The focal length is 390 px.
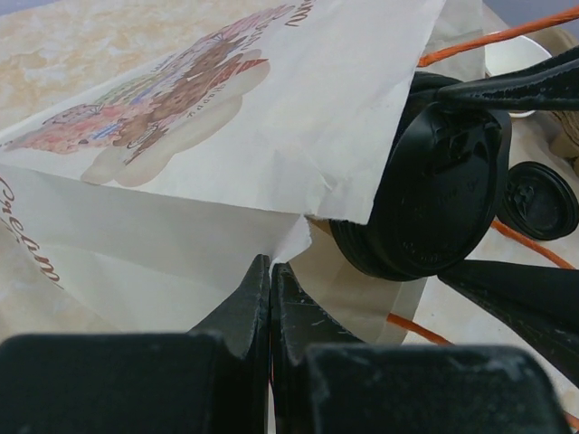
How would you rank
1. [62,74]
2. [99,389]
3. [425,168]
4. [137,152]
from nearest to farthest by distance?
[99,389] < [425,168] < [137,152] < [62,74]

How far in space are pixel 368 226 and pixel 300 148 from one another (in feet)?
0.13

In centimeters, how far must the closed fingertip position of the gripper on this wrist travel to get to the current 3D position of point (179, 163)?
5.8

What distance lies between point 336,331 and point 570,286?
112 mm

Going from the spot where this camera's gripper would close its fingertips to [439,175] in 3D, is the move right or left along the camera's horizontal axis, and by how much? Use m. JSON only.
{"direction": "right", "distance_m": 0.064}

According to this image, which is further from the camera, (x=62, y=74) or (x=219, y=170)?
(x=62, y=74)

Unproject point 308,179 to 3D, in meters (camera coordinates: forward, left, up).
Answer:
(0.127, -0.006, 0.012)

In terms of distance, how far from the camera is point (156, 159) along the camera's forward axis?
0.17m

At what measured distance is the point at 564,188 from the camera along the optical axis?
46.3cm

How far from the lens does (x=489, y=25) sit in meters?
0.62

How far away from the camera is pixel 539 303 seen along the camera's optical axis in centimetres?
13.9

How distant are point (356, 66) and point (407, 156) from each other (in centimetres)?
4.0

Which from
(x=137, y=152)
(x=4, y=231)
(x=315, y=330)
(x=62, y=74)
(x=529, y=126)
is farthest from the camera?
(x=529, y=126)

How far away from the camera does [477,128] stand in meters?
0.15

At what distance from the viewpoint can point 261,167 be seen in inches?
5.45

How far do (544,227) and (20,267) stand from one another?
0.53m

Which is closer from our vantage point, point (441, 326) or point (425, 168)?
point (425, 168)

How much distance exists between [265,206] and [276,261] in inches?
0.82

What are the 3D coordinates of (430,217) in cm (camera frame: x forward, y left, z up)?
(15.6, -5.5, 0.0)

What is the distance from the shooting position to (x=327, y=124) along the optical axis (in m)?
0.13

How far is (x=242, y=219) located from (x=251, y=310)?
2.22 inches

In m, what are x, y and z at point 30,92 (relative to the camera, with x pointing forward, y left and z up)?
(0.406, 0.280, 0.134)

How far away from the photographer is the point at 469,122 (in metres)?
0.15

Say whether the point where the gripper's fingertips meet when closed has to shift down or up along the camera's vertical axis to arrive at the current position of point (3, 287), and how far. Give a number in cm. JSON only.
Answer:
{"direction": "down", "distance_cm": 4.2}

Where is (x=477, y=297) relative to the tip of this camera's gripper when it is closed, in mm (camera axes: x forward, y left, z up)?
(5, -79, -12)

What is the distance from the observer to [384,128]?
4.81 inches

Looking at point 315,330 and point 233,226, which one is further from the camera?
point 233,226
